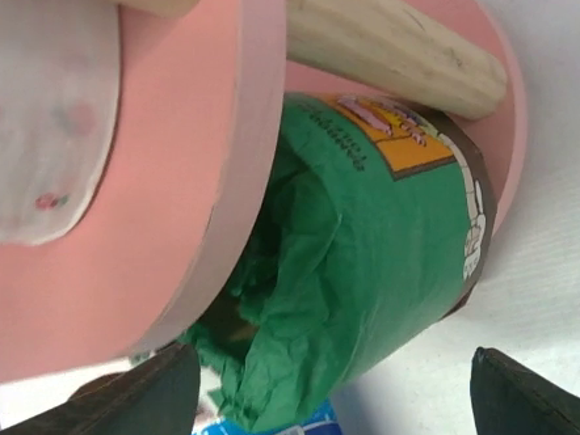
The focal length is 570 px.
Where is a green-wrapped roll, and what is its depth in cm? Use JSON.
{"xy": [362, 260], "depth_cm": 16.9}
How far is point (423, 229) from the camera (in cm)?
19.5
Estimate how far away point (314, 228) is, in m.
0.168
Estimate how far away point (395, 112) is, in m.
0.216
